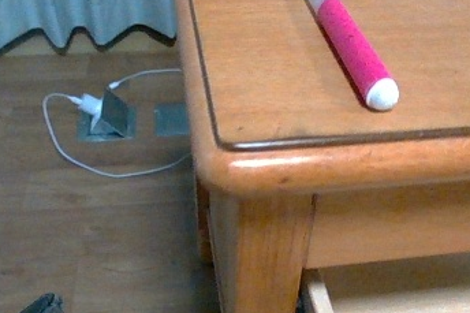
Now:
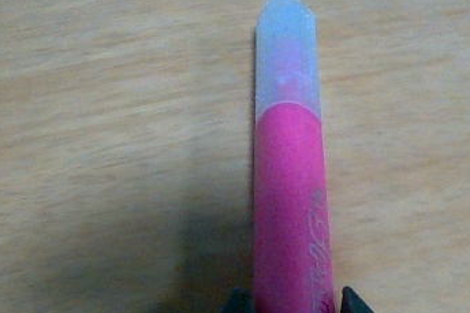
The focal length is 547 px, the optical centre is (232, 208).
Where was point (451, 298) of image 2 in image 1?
[403, 56]
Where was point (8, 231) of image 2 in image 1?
[226, 32]
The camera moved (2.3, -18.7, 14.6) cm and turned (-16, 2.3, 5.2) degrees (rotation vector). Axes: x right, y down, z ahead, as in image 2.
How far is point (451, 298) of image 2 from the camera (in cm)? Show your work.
Same point in image 1: (403, 56)
Lens distortion: small
Corrected for the turn = (403, 56) rotated by (16, -2.3, -5.2) degrees = (377, -141)
Parallax in y = -141 − 298 = -439 px
Pixels from centre = -141 − 208 = -349 px
Depth = (focal length × move down − pixels from centre × move ahead) / parallax = (547 × (-18.7) − (-349) × 14.6) / (-439) = (-10228.9 − (-5095.4)) / (-439) = -5133.5 / (-439) = 11.7 cm
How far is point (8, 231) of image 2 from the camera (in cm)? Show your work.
Same point in image 1: (226, 32)
Lens distortion: small
Corrected for the turn = (226, 32) rotated by (16, -2.3, -5.2) degrees = (175, -156)
Parallax in y = -156 − 231 = -387 px
Pixels from centre = -156 − 208 = -364 px
Depth = (focal length × move down − pixels from centre × move ahead) / parallax = (547 × (-18.7) − (-364) × 14.6) / (-387) = (-10228.9 − (-5314.4)) / (-387) = -4914.5 / (-387) = 12.7 cm
